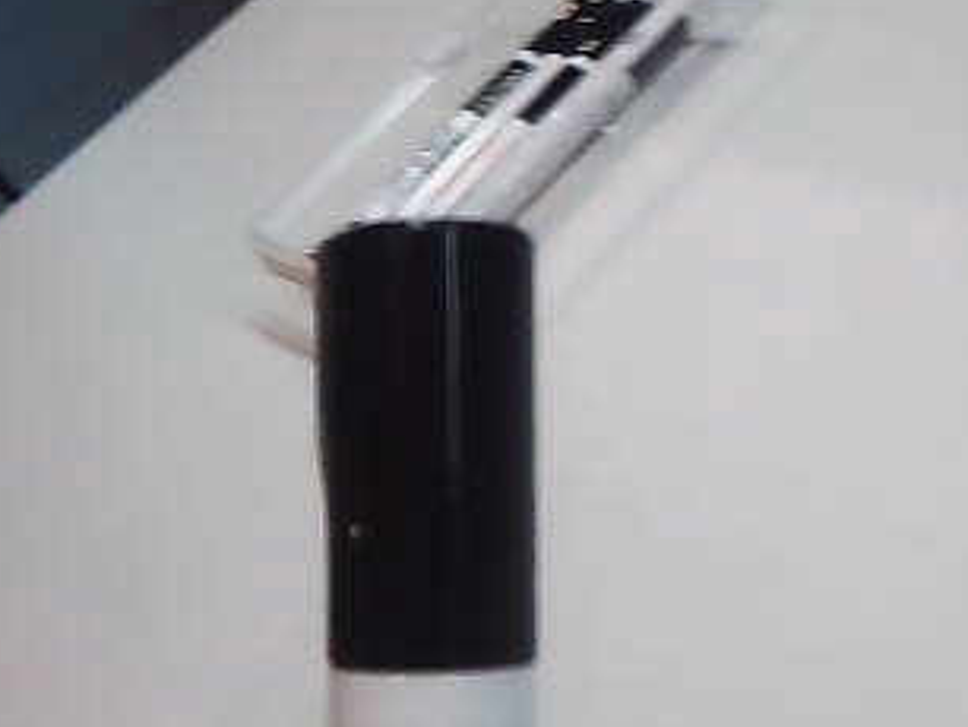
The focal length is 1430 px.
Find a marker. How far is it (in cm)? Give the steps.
Pixel: (425, 305)
Endpoints: (329, 659), (531, 655)
Apparent size = sqrt((531 - 329)**2 + (659 - 655)**2) = 202 px
Real size ~ 1.4 cm
Depth = focal length * real size / apparent size = 1430 * 1.4 / 202 = 9.9 cm
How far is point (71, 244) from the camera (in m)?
0.667
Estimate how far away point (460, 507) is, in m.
0.099
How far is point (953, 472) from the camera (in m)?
0.297
